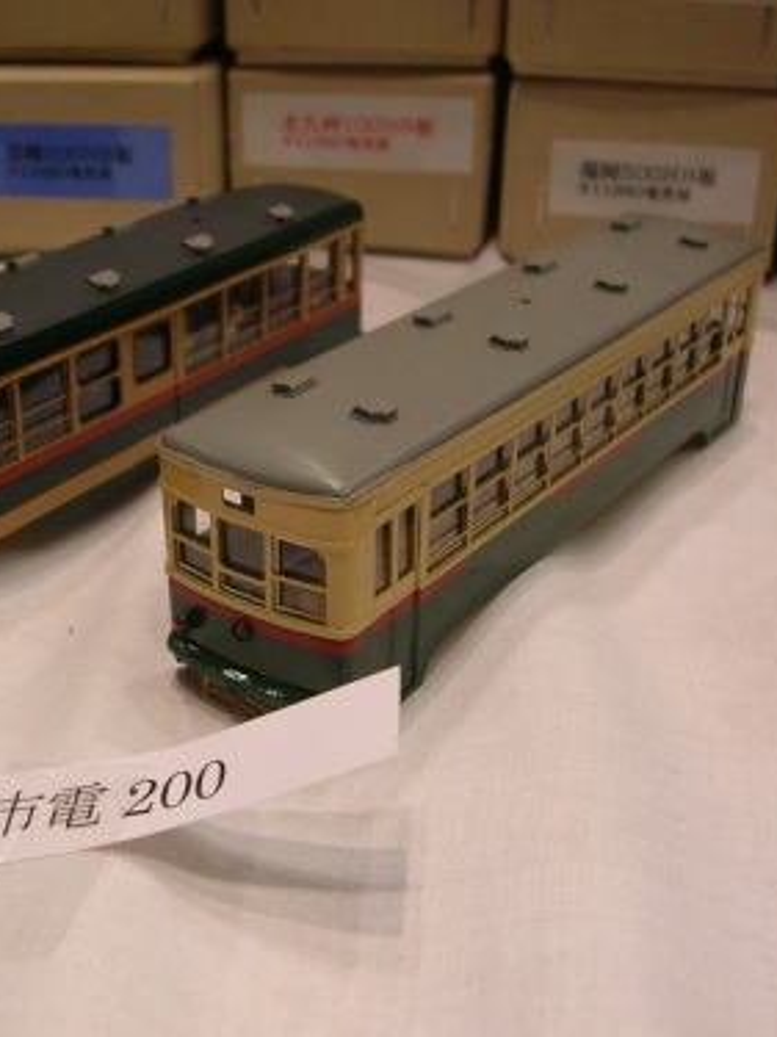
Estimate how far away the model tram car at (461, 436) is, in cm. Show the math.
Edges: (171, 609), (752, 345)
Real span ≈ 9.8 cm
Span in the image = √((752 − 171)² + (609 − 345)²) = 638 px
Focal length ≈ 1400 px
Distance from the camera = focal length × real span ÷ span in the image = 1400 × 9.8 ÷ 638 = 21.5 cm
